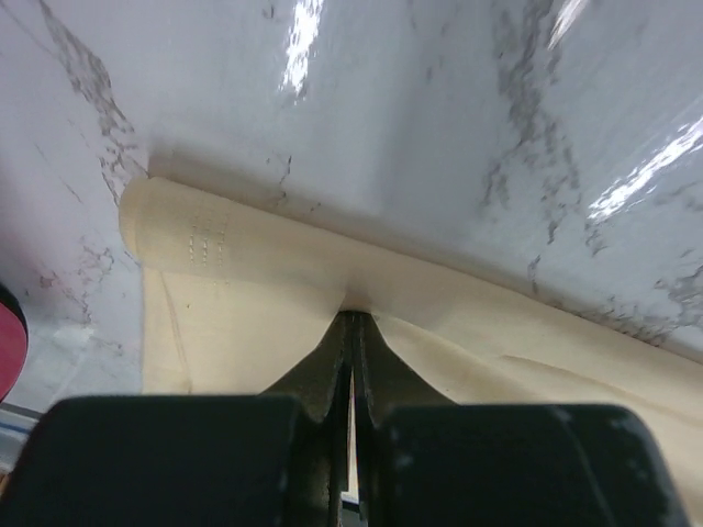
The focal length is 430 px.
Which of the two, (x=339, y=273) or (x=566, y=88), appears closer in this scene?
(x=566, y=88)

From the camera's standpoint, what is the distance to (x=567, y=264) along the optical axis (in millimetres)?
112

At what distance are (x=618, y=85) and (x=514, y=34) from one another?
21mm

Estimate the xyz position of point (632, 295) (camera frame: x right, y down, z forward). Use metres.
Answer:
(0.075, 0.008, 0.116)

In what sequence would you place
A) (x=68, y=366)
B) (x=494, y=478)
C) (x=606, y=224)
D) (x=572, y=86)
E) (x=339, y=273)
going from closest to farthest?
(x=494, y=478), (x=572, y=86), (x=606, y=224), (x=339, y=273), (x=68, y=366)

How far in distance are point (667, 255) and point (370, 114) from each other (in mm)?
79

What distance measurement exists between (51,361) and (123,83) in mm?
238

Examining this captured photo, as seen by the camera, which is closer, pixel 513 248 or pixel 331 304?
pixel 513 248

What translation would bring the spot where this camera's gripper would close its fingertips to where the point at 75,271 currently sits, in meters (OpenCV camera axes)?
(-0.110, -0.016, 0.019)

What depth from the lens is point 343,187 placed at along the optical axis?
107 millimetres

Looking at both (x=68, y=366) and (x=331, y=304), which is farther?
(x=68, y=366)

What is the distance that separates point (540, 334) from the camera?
128 mm

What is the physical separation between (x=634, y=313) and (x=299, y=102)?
10.7 cm

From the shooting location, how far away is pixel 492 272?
120 mm

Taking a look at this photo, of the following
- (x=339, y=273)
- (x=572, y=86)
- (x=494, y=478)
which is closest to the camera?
(x=494, y=478)

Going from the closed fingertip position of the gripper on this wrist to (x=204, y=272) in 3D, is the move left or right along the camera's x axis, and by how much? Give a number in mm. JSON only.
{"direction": "left", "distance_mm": 45}

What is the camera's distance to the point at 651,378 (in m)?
0.134

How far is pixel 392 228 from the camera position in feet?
0.376

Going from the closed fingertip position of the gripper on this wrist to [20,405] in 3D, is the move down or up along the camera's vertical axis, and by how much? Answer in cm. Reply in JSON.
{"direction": "down", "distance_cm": 10.6}

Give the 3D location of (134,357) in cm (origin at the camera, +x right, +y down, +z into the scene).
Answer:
(-11.9, 4.9, 22.9)

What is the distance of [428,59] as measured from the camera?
7.8 centimetres

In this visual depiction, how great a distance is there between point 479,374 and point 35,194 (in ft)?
0.528

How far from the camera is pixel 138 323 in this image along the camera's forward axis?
193 millimetres

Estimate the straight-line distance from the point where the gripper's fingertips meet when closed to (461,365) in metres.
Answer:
0.044

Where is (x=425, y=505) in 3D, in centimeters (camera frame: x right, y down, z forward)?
(0.5, 1.6, 2.9)

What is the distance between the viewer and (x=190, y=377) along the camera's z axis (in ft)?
0.709
